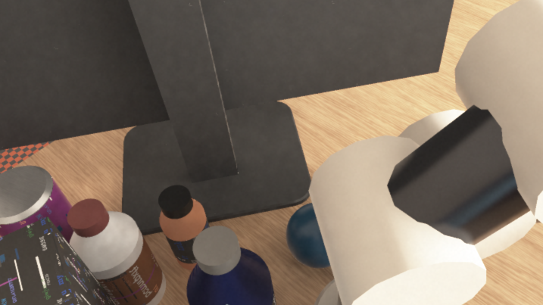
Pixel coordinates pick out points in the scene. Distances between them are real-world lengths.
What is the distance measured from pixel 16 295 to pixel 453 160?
279 mm

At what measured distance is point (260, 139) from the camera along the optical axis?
0.634 metres

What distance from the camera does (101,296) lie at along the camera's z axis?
0.422 m

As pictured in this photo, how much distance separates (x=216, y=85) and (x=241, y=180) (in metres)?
0.141

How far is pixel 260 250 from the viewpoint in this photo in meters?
0.542

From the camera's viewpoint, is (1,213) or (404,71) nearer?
(1,213)

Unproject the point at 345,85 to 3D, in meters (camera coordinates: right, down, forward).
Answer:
(0.082, -0.074, 0.559)

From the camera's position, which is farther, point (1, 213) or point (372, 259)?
point (1, 213)

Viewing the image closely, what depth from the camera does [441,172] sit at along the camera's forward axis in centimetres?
27.3

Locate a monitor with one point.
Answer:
(263, 48)

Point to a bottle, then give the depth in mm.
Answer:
(182, 222), 476 mm

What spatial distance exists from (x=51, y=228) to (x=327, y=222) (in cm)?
19.2

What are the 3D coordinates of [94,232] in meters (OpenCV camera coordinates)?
(-0.145, 0.066, 0.418)

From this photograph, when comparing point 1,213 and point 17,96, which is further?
point 17,96

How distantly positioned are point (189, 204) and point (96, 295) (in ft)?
0.371

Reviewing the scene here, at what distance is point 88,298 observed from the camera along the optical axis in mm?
368

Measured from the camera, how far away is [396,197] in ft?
0.956

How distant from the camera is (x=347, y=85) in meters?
0.559

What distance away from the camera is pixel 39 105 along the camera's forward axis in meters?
0.511
